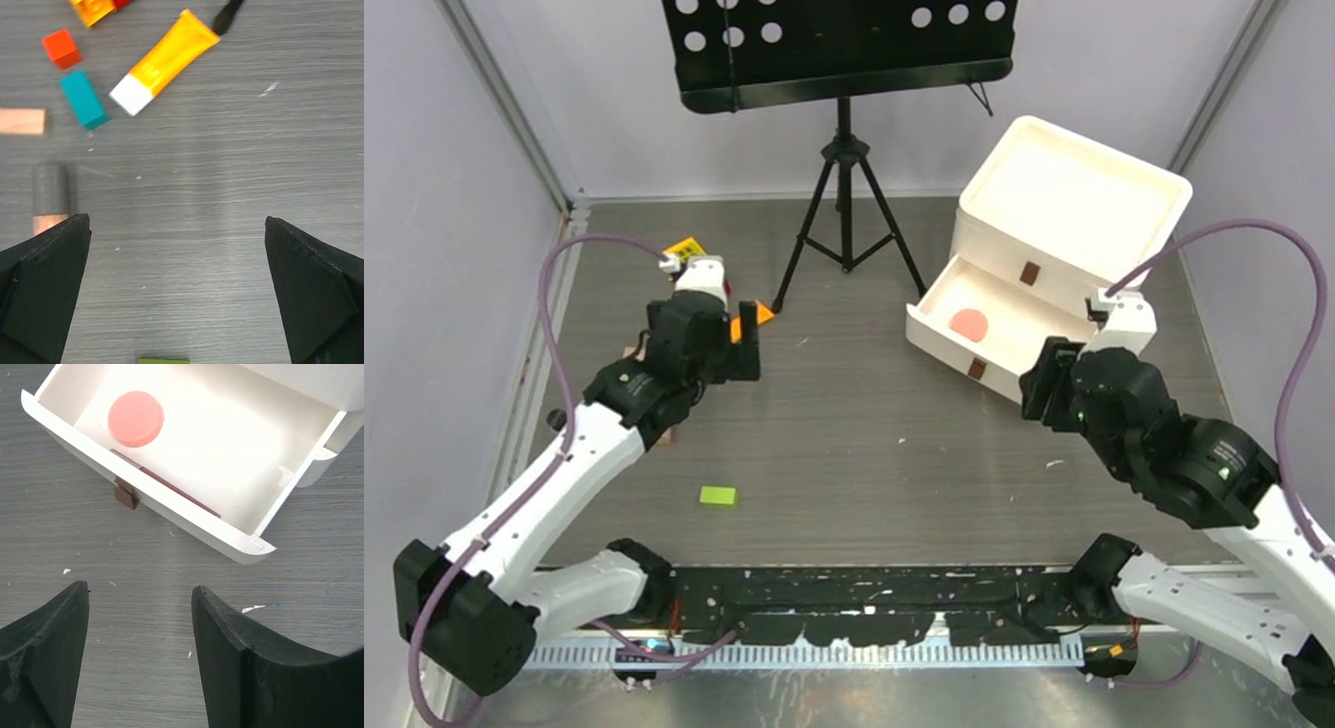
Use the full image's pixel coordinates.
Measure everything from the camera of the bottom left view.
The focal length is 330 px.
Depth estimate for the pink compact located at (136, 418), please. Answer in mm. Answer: 339
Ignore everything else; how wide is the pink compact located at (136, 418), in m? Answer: 0.057
